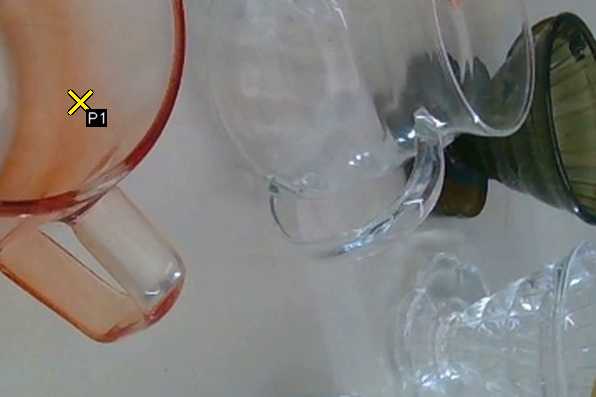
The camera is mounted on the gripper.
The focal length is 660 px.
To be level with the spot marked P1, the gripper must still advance 9.3 cm.
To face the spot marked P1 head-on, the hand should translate 4.9 cm left and 0.5 cm up.
